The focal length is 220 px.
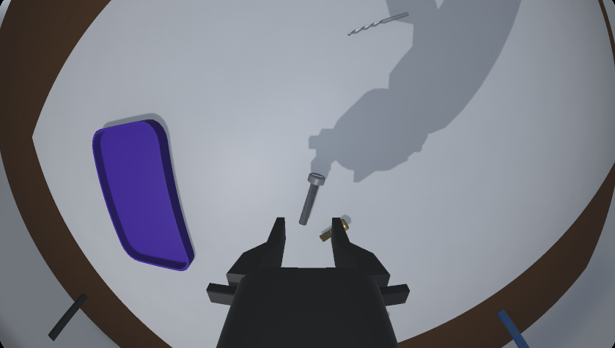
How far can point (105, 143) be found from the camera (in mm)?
188

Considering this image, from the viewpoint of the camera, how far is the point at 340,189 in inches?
8.03

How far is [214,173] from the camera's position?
20.1 cm

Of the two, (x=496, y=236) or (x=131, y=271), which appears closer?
(x=496, y=236)

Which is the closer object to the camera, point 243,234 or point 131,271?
point 243,234

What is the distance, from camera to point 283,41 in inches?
6.38

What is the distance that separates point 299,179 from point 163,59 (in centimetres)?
18.5

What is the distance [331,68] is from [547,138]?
0.336 m

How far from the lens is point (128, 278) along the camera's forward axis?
26.8 cm

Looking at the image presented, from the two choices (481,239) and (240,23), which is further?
(481,239)

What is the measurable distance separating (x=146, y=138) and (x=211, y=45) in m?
0.118

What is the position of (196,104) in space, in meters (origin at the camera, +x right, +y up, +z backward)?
(-0.105, 0.065, -0.179)

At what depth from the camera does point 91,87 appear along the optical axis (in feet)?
0.547

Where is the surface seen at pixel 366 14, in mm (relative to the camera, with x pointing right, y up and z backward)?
(52, 141, -152)

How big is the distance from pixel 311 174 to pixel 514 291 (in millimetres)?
2485

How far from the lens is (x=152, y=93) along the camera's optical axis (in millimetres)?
174

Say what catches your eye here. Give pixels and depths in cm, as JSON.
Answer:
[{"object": "tray", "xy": [142, 193], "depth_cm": 20.7}, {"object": "bolt", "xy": [315, 182], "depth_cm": 18.6}]

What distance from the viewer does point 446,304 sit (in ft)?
0.886
